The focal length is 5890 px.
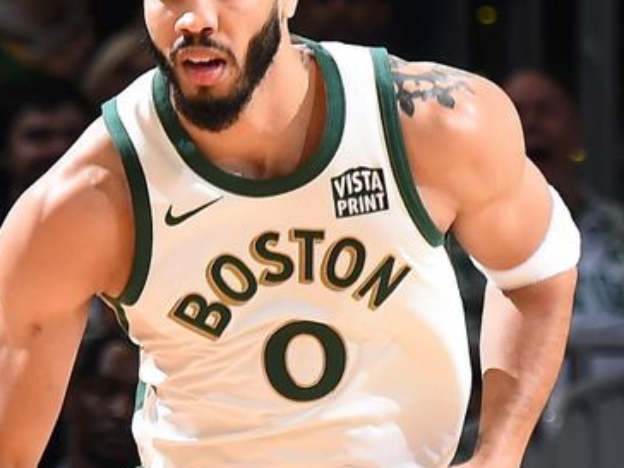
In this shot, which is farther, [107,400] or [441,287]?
[107,400]

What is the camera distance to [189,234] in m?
8.80

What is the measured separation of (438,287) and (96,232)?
0.60 metres

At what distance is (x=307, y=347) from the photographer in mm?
8910

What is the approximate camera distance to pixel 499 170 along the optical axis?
9.08m

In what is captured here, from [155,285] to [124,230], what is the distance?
0.10m

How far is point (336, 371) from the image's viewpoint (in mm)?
8943

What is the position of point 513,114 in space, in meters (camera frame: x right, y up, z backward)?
(0.31, 0.19, -9.17)

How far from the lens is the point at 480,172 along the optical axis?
9.01m

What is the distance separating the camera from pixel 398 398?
29.8 ft

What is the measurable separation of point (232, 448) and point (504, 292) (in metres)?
0.66

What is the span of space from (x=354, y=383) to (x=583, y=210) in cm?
860

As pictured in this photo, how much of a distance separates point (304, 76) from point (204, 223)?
323mm

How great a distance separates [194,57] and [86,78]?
9541 mm

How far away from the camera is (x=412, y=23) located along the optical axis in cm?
1956

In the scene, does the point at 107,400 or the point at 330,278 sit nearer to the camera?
the point at 330,278

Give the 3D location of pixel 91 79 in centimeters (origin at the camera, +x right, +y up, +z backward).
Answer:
(-67, 47, -1782)

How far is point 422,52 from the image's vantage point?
64.3 ft

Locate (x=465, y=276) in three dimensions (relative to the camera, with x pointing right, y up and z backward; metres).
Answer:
(0.43, -0.12, -16.46)

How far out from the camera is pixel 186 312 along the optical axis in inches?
349
